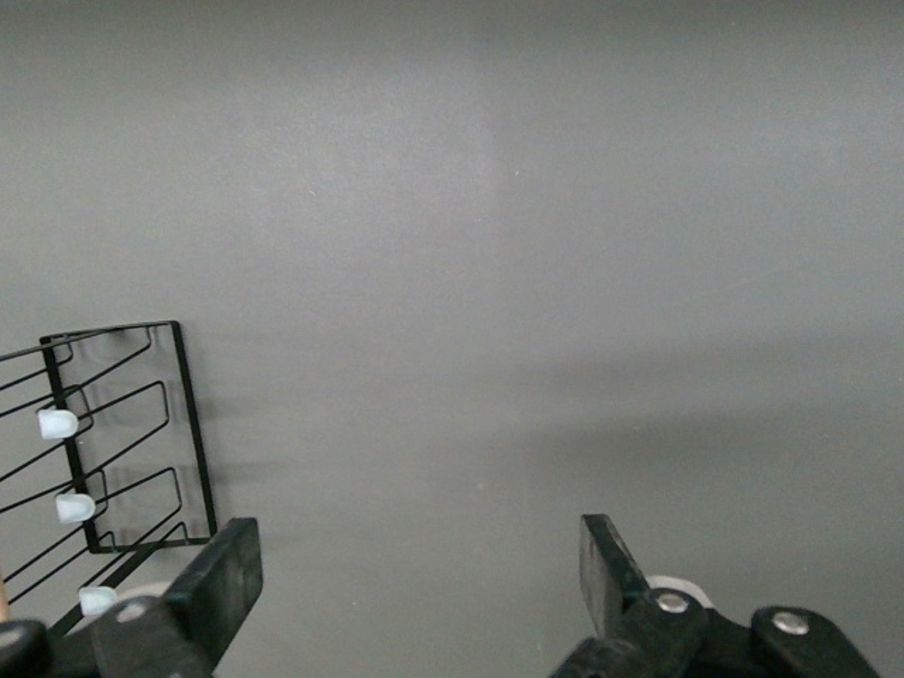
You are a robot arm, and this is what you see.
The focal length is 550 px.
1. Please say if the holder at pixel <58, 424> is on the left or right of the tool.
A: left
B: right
A
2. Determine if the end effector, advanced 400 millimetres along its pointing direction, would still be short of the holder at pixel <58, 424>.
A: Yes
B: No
B
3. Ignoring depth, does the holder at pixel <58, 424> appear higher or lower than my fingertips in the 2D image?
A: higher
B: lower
A
